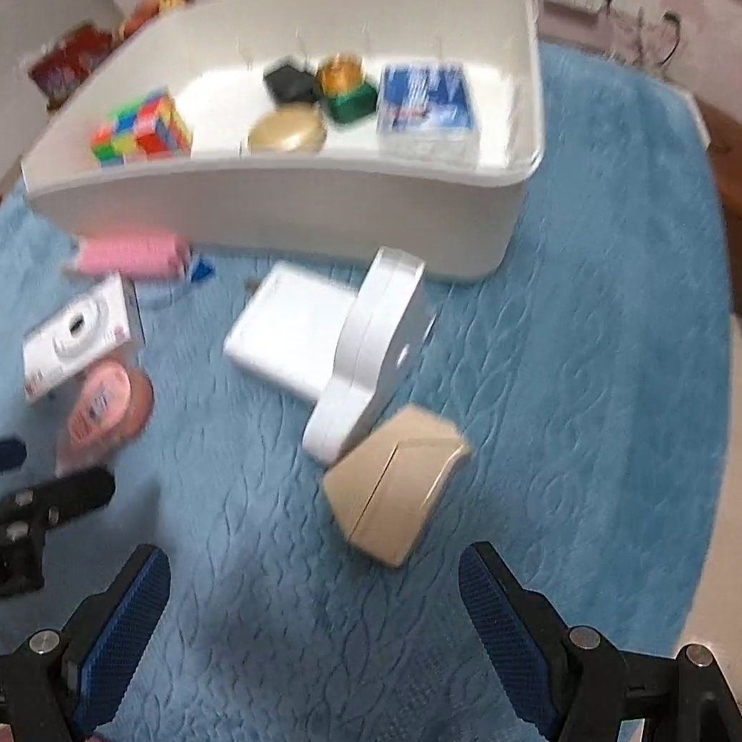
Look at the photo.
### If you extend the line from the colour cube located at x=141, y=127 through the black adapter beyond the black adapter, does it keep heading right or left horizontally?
right

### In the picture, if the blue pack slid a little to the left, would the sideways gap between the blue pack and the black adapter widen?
no

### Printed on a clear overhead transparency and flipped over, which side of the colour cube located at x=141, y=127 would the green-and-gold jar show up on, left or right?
left

